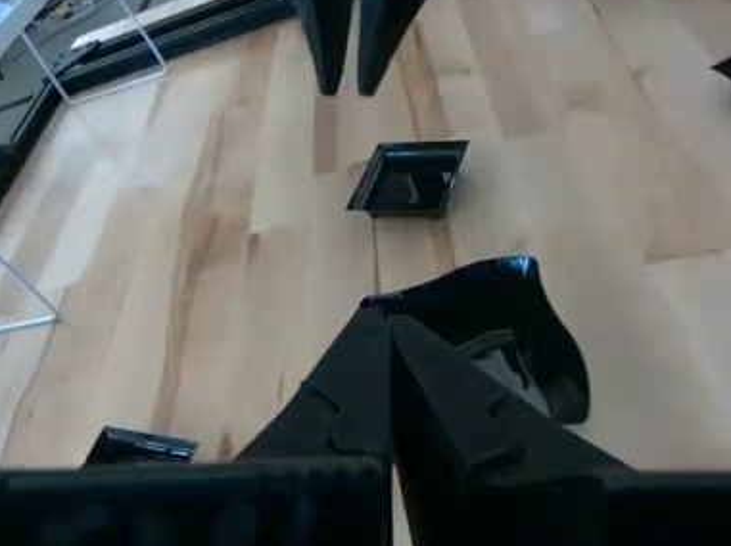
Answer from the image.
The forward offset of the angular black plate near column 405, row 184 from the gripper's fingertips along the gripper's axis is 279 millimeters.
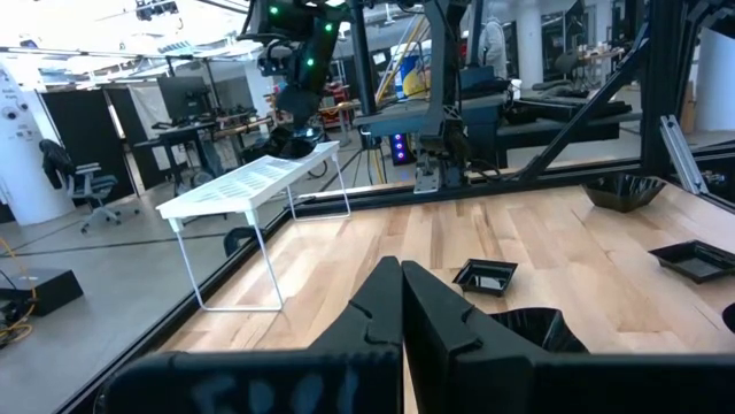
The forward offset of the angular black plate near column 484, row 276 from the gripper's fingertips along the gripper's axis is 279 millimeters.
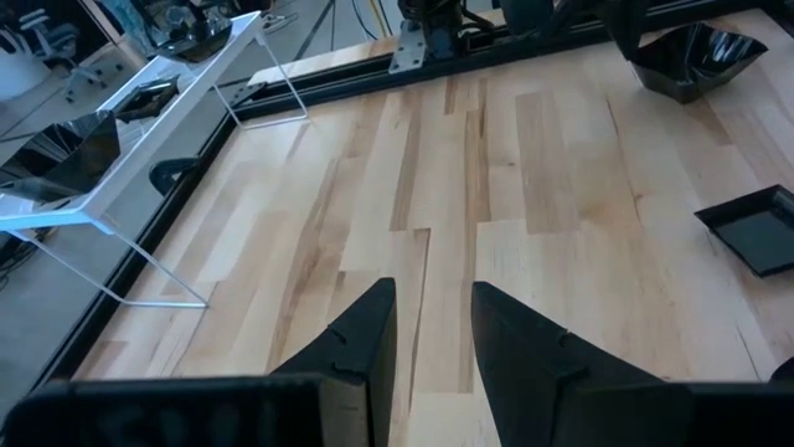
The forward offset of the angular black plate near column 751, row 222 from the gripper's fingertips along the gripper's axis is 180 millimeters.
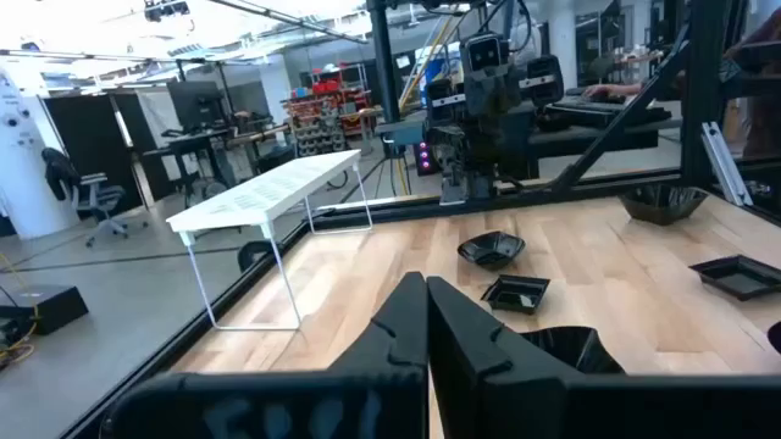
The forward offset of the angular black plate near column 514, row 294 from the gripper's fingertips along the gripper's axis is 279 millimeters.
